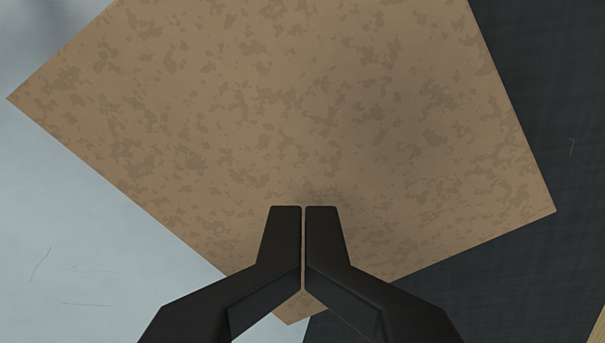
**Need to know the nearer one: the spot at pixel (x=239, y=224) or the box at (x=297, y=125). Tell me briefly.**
Closer: the box at (x=297, y=125)

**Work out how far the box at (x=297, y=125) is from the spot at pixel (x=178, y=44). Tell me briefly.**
~1.7 inches

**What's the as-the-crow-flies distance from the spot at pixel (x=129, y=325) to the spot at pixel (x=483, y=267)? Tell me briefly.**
They're about 8.0 inches apart.

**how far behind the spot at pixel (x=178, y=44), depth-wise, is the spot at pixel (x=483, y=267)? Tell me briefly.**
It's 4.0 inches deeper.

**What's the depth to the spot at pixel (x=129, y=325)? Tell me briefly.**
9.5 inches.

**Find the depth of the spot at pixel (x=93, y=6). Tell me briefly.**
It's roughly 5.3 inches from the lens.

